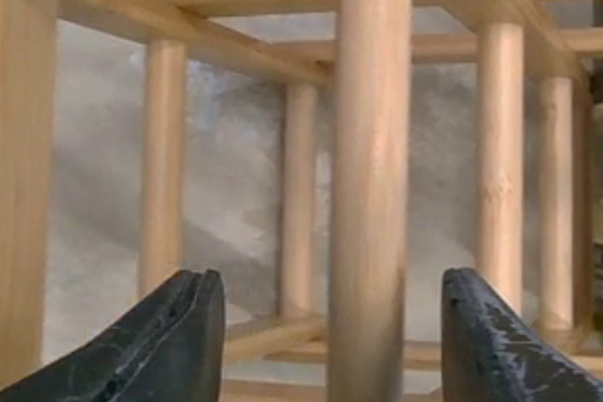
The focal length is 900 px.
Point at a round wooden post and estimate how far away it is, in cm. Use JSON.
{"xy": [375, 172], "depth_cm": 14.4}
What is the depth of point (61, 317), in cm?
34.2
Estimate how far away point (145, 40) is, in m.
0.274
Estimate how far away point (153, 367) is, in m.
0.106
